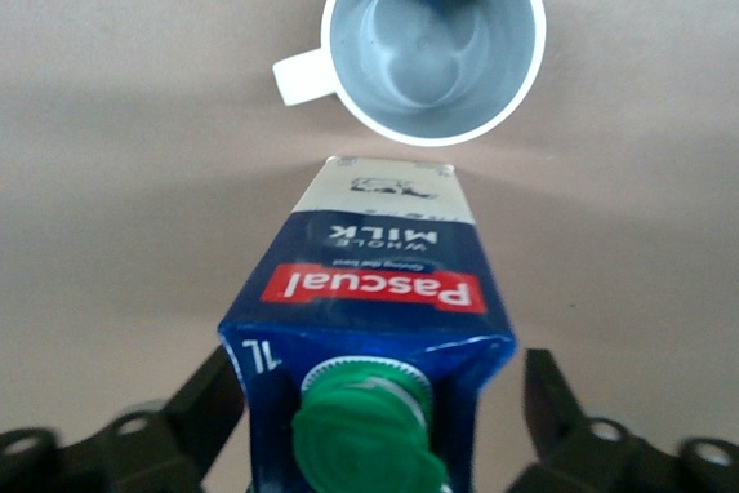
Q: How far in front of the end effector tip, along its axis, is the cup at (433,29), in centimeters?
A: 12.1 cm
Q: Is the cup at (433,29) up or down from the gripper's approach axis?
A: Up
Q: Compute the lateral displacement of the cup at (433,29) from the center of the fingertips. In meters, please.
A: Right by 0.020 m
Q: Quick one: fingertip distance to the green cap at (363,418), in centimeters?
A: 5.6 cm
